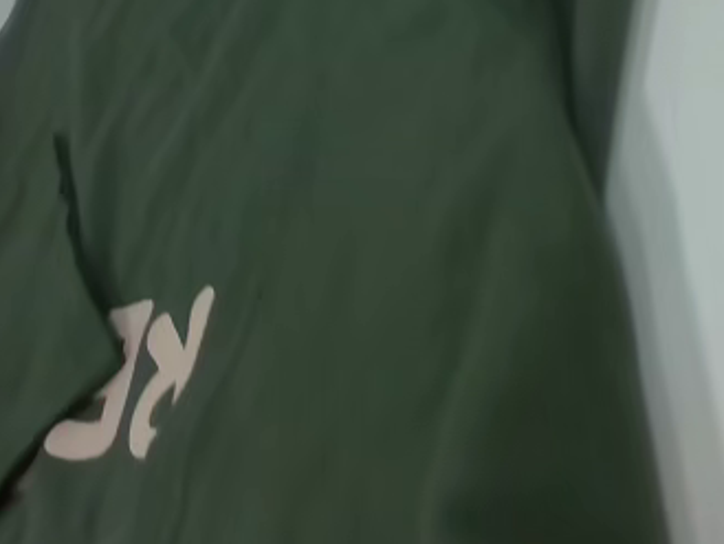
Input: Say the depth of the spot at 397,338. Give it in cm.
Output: 30.2 cm
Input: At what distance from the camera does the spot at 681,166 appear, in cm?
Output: 26.6 cm
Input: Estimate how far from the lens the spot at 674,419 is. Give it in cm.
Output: 24.1 cm
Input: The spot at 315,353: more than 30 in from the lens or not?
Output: no
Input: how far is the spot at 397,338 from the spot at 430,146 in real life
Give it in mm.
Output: 53 mm
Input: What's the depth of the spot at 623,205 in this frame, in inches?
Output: 10.7 in
